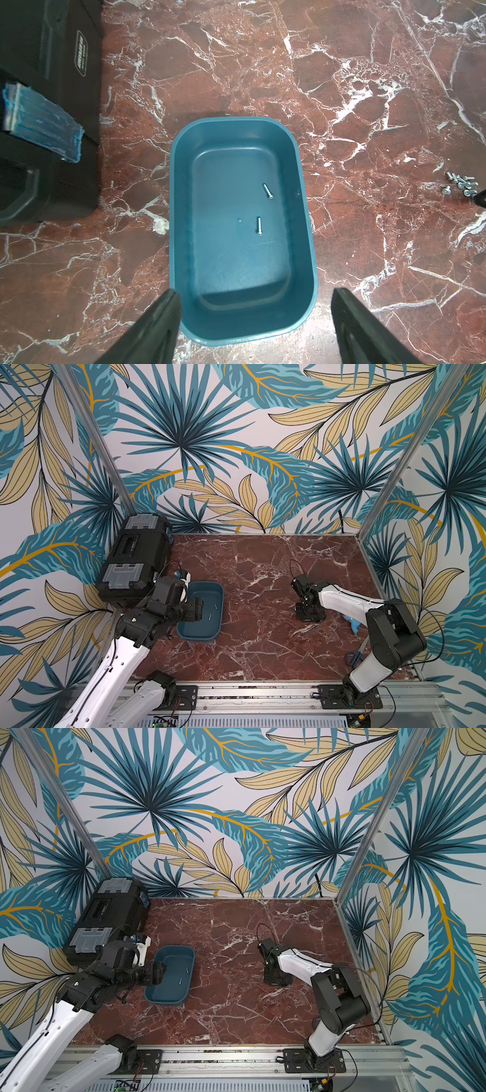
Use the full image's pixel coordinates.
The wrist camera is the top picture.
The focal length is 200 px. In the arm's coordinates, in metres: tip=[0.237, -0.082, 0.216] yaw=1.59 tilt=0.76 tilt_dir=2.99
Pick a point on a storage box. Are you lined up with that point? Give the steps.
Storage box: pixel (242, 333)
Spot straight below the gripper: (232, 262)
Gap right in the picture ≈ 0.010 m
Gap up in the picture ≈ -0.064 m
Picture right, in the arm's axes = (cos(yaw), sin(yaw)) = (cos(1.59), sin(1.59)) = (-0.019, 1.000)
Picture up, in the arm's axes = (-sin(yaw), cos(yaw)) = (-1.000, -0.019)
Move = gap right · picture right + gap up · picture up = 0.010 · (-0.019, 1.000) + (-0.064) · (-1.000, -0.019) = (0.064, 0.011) m
Target = tip + move = (0.237, -0.082) + (0.064, 0.011) = (0.301, -0.071) m
Length of the move = √(0.064² + 0.011²) = 0.065 m
Lined up (within 0.02 m)? 0.065 ≥ 0.02, so no
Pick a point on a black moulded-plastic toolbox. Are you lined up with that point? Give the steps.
Black moulded-plastic toolbox: pixel (28, 176)
Spot straight below the gripper: (232, 262)
Gap right in the picture ≈ -0.188 m
Gap up in the picture ≈ 0.077 m
Picture right, in the arm's axes = (cos(yaw), sin(yaw)) = (cos(1.59), sin(1.59)) = (-0.019, 1.000)
Picture up, in the arm's axes = (-sin(yaw), cos(yaw)) = (-1.000, -0.019)
Move = gap right · picture right + gap up · picture up = -0.188 · (-0.019, 1.000) + 0.077 · (-1.000, -0.019) = (-0.073, -0.189) m
Target = tip + move = (0.237, -0.082) + (-0.073, -0.189) = (0.164, -0.271) m
Length of the move = √((-0.073)² + (-0.189)²) = 0.203 m
Lined up (within 0.02 m)? 0.203 ≥ 0.02, so no
